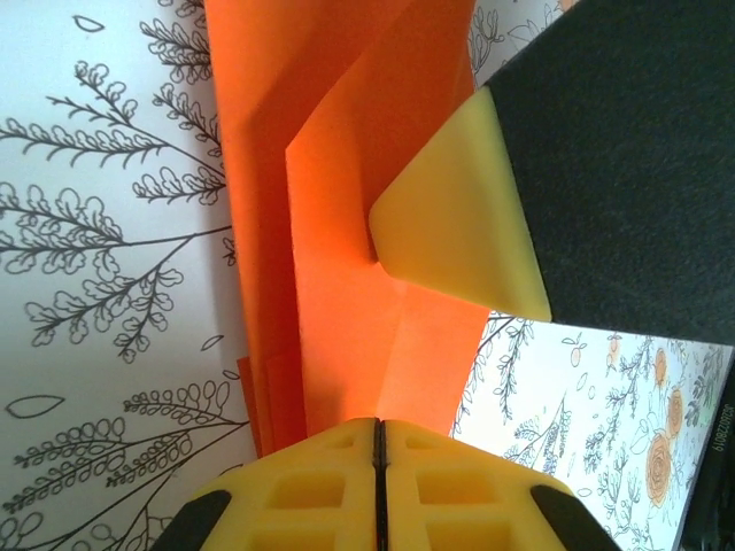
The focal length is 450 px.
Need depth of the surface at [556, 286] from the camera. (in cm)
~6.5 cm

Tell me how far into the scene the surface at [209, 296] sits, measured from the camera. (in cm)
~8.9 cm

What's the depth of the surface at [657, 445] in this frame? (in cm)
~24.8 cm

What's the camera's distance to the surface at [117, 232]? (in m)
~0.079 m

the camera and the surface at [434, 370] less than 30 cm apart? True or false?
true

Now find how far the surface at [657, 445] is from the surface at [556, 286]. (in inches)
~9.7 in

